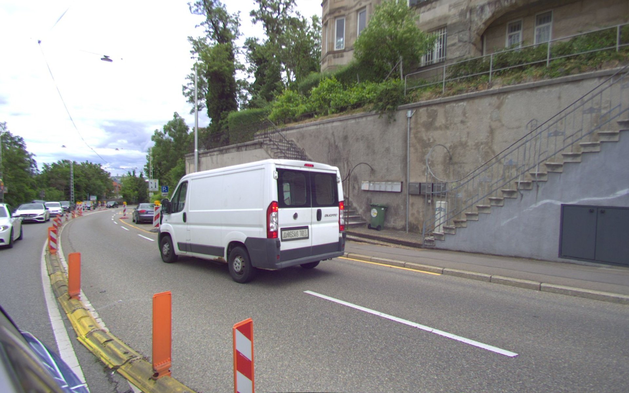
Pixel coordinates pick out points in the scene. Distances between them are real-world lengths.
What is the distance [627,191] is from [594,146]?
74.7 inches

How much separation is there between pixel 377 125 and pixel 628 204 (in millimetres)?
7224

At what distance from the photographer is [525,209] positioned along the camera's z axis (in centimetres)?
727

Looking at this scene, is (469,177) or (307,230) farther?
(469,177)

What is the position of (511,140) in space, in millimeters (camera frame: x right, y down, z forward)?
(5393, -1414, 8713)

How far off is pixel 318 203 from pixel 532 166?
6617 millimetres

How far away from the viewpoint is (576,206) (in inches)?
262

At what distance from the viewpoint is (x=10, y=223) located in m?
11.1

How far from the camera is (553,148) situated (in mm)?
8068

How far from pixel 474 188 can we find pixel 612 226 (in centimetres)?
348

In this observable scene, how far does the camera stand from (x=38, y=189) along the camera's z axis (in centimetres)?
5407

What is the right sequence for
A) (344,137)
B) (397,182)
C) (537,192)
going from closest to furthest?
(537,192)
(397,182)
(344,137)

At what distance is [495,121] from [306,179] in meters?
6.84

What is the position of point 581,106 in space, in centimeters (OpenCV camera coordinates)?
(594, -188, 714)

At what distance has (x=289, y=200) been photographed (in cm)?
499

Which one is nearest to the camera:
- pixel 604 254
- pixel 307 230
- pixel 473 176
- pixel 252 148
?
pixel 307 230

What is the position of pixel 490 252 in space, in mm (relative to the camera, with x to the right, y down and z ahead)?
(4289, 1307, 7757)

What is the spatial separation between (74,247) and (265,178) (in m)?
8.32

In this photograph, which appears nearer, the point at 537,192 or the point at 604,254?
the point at 604,254

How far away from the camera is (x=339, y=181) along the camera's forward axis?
551 centimetres

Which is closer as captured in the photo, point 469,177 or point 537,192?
point 537,192

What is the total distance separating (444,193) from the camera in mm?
10132

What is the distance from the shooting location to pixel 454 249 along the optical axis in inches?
332
